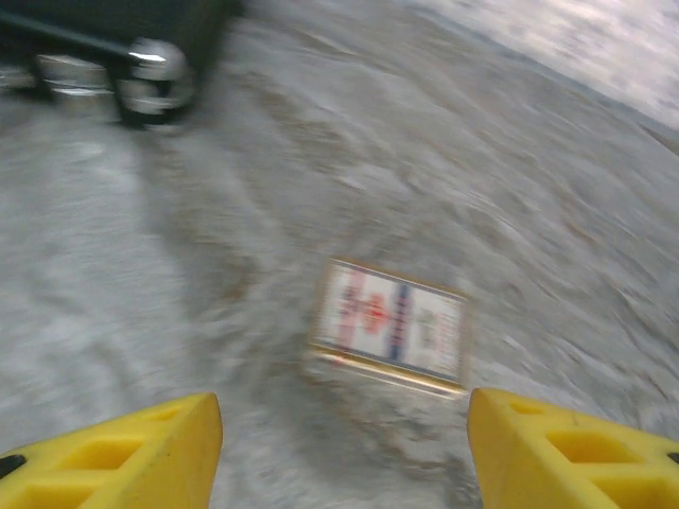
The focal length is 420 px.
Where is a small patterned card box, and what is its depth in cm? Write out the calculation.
Position in the image: (389, 323)
Opposite edges: (318, 305), (465, 348)
Span in the image = sqrt((465 - 318)**2 + (348 - 305)**2) = 153 px
Actual span ~ 8.5 cm
Depth = focal length * actual span / span in the image = 420 * 8.5 / 153 = 23.3 cm
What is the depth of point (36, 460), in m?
0.064
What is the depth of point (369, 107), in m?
0.337
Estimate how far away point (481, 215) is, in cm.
30.6
